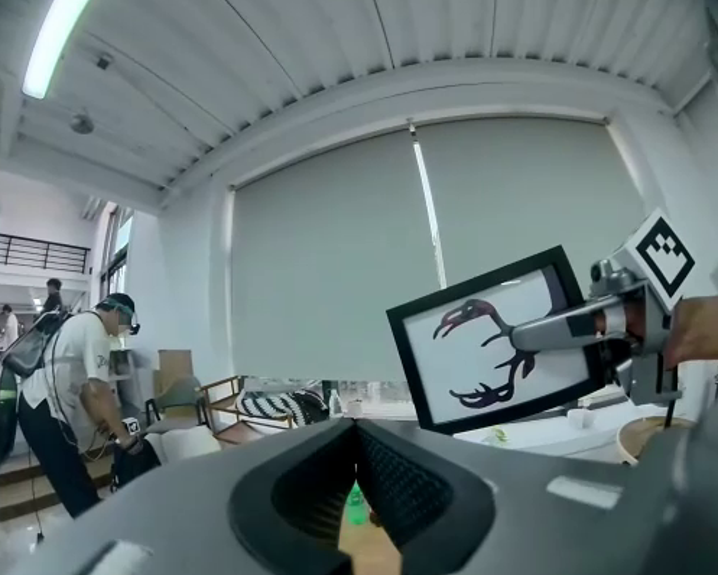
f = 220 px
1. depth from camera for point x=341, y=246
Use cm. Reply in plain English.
About 153 cm from the camera.
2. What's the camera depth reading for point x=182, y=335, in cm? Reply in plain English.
Roughly 172 cm from the viewpoint.
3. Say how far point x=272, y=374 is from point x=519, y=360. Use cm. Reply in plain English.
Just about 175 cm.
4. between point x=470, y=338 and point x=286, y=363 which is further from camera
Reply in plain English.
Point x=286, y=363, it's more distant.
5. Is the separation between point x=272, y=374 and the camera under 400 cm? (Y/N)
Y.
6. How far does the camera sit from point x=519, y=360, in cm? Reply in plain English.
Roughly 19 cm.
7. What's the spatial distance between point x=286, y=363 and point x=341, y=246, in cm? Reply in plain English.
approx 97 cm
